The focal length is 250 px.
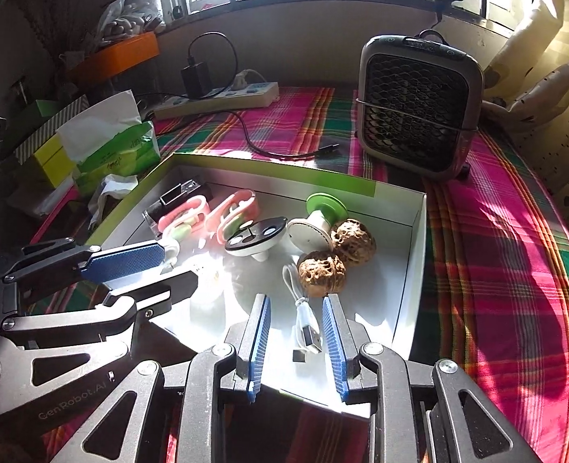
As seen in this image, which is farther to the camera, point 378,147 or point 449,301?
point 378,147

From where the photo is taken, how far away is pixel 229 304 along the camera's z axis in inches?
6.19

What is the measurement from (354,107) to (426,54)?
0.223 metres

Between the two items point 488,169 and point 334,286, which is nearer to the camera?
point 334,286

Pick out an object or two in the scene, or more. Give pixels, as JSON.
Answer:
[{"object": "short white USB cable", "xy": [306, 323]}]

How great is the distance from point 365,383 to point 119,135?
1.262 ft

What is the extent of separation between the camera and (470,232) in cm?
17.1

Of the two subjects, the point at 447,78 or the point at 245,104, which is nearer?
the point at 447,78

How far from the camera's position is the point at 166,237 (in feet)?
0.586

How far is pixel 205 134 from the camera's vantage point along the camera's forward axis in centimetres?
33.5

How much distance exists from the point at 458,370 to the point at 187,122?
0.472 meters

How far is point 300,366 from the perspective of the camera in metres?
0.126

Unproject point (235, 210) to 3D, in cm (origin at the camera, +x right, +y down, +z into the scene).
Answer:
(-3.8, -1.6, 18.9)

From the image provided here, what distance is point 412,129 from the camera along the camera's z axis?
0.190 m

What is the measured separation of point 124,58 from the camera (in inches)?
15.11

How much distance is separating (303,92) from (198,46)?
31.7cm

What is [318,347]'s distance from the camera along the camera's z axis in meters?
0.120

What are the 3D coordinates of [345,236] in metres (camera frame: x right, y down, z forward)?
(0.037, 0.003, 0.150)
